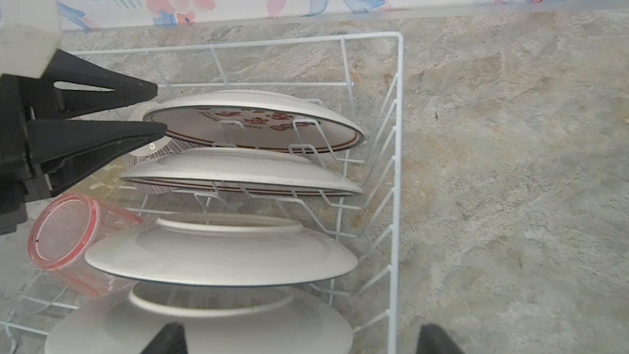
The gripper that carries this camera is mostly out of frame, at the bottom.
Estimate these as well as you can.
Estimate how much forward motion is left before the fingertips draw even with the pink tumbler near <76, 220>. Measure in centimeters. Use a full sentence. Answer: The forward distance from the fingertips along the gripper's axis to the pink tumbler near <76, 220> is 19.0 centimeters.
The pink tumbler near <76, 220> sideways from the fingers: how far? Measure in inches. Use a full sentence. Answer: The off-center distance of the pink tumbler near <76, 220> from the gripper centerline is 7.4 inches to the left.
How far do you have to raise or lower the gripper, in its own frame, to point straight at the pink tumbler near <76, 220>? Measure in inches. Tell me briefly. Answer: It's 4.5 inches down.
